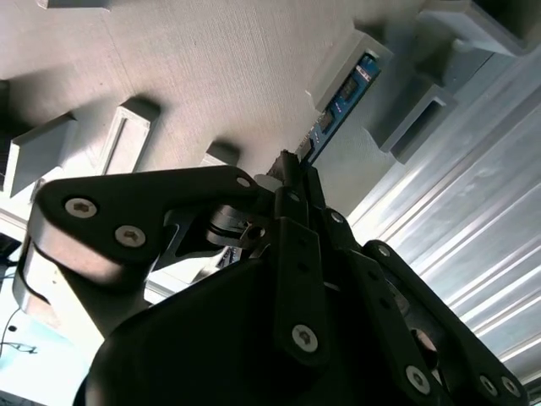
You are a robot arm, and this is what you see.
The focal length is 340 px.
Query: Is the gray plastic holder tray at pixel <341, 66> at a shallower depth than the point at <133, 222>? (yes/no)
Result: No.
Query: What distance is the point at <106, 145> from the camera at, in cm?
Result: Approximately 17 cm.
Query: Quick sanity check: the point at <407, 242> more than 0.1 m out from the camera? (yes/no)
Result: Yes.
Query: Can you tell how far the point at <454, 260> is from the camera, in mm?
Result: Approximately 217 mm.
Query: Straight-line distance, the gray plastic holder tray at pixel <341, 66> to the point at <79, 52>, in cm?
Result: Approximately 12 cm.
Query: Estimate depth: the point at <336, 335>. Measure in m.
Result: Approximately 0.08 m.
